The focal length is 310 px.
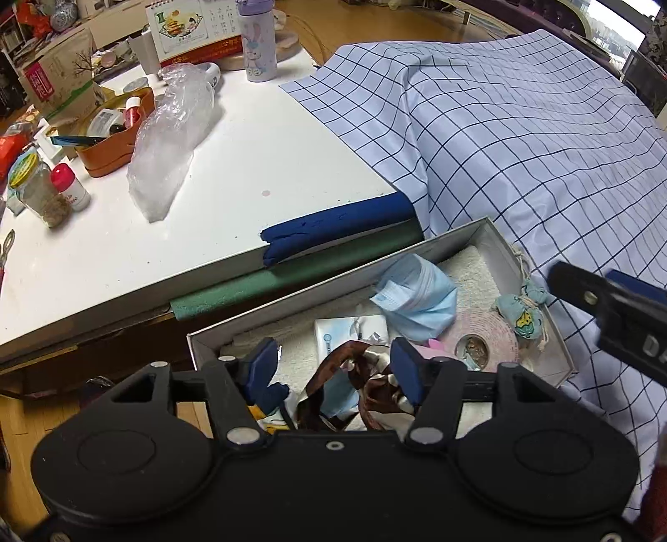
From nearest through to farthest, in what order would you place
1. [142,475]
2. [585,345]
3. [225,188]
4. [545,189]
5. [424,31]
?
[142,475] < [585,345] < [545,189] < [225,188] < [424,31]

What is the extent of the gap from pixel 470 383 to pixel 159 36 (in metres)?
0.69

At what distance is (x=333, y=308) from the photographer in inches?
12.74

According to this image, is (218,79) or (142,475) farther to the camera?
(218,79)

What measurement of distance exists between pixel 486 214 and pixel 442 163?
91 mm

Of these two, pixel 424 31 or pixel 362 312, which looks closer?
pixel 362 312

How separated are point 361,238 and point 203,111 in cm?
31.8

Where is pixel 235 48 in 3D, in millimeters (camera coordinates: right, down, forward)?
(-208, -461, 495)

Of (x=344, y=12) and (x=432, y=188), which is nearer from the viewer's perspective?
(x=432, y=188)

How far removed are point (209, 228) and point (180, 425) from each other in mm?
327

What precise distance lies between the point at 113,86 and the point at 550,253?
95.5cm

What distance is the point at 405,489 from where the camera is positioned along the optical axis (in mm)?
45

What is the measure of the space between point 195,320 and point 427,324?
277 mm

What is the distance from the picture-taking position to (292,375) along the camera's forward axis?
1.006 ft

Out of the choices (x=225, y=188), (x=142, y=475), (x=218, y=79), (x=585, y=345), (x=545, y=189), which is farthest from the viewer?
(x=218, y=79)

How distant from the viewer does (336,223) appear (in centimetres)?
35.3

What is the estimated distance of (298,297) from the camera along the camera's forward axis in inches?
10.81

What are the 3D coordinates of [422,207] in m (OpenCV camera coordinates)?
(0.108, -0.081, 0.375)

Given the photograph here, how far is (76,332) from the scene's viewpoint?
0.32 metres

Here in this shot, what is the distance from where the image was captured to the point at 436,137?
368 millimetres

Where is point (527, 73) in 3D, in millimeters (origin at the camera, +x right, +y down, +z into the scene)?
(441, -460, 509)

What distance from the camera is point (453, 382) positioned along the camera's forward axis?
8.3 cm

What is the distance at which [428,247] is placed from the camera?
30.3cm
